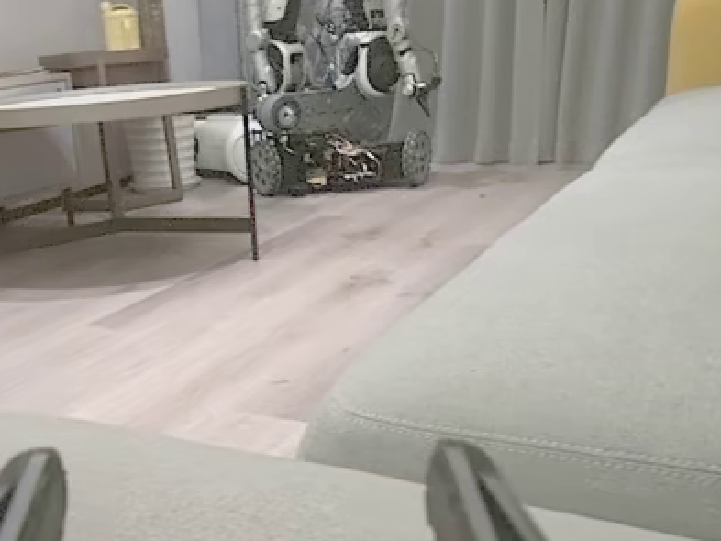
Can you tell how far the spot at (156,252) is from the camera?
264.2 cm.
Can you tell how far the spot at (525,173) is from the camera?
367.4 cm.
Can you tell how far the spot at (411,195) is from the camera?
333.4 cm.
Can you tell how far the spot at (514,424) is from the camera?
61.4 cm.
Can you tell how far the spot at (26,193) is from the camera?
280.9 cm.
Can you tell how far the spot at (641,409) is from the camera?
60.5 cm.
